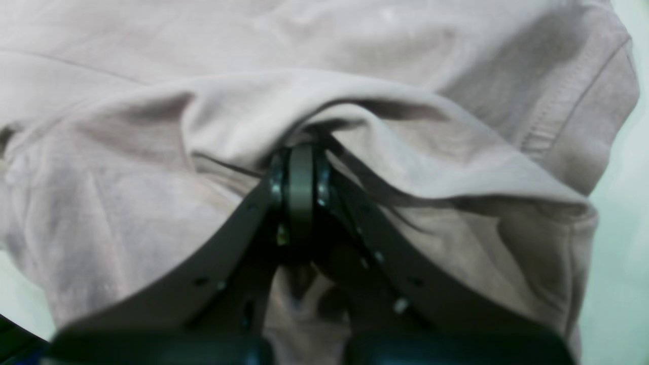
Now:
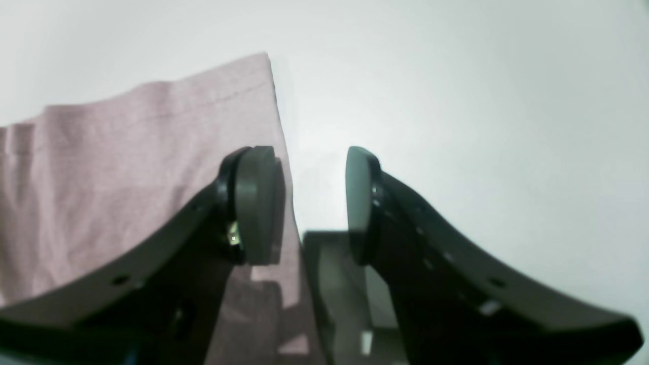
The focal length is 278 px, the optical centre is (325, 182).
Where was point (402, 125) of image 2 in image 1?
out of view
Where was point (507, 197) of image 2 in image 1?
out of view
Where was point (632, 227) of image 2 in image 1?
out of view
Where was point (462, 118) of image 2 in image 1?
out of view
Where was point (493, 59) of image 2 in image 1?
out of view
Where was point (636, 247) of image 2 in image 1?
out of view
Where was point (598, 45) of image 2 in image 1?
out of view
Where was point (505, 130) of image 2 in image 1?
out of view
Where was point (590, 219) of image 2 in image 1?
out of view
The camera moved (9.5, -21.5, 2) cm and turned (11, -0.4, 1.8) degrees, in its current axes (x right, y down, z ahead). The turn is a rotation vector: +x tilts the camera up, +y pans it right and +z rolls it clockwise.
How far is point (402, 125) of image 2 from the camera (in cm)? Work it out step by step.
In image 1: out of view, so can't triangulate
Depth by eye ≈ 13.6 cm
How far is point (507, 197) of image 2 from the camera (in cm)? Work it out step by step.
In image 1: out of view, so can't triangulate
Depth by eye ≈ 12.4 cm
